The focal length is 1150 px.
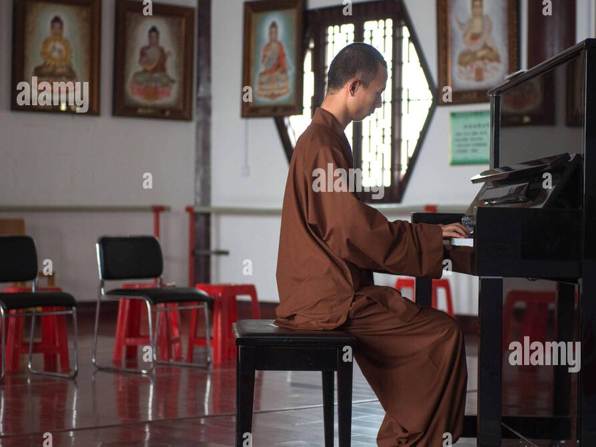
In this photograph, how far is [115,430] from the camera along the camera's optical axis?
186 inches

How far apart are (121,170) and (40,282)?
123 centimetres

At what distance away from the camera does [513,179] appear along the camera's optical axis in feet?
12.3

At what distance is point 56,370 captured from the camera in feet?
21.8

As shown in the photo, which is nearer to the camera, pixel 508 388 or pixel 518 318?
pixel 508 388

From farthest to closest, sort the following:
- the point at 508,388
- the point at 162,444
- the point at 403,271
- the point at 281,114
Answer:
the point at 281,114
the point at 508,388
the point at 162,444
the point at 403,271

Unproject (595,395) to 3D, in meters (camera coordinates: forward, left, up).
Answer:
(3.20, -0.83, -0.48)

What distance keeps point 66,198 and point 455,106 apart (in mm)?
3239

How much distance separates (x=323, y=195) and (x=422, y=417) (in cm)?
75

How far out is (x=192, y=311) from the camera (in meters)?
7.16

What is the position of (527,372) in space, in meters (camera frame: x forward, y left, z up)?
(6.38, -1.28, -0.83)

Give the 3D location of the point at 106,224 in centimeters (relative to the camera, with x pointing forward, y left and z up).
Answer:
(965, 159, -1)

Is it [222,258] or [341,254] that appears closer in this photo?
[341,254]

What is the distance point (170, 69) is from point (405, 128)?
226cm

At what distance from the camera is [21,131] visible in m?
9.19

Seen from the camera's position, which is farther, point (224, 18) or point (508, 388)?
point (224, 18)

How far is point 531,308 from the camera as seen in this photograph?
22.5 feet

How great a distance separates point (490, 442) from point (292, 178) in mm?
1031

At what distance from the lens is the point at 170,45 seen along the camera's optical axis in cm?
990

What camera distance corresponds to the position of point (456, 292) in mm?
8470

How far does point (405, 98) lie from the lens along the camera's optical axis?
29.1 feet

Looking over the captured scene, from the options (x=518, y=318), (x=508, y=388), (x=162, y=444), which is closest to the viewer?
(x=162, y=444)

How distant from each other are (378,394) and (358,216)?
2.02 ft
